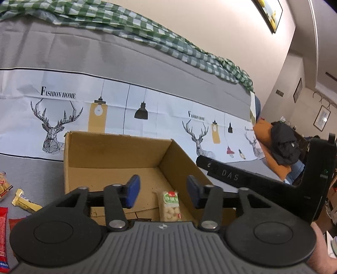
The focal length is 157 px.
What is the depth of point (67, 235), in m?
0.047
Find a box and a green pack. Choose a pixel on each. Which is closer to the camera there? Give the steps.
Box: pixel (118, 152), depth ~ 36.3 cm
Green pack: pixel (170, 205), depth ~ 32.3 cm
Compare the depths: 32.3 < 36.3
Answer: green pack
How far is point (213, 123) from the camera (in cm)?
83.2
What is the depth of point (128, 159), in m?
0.393
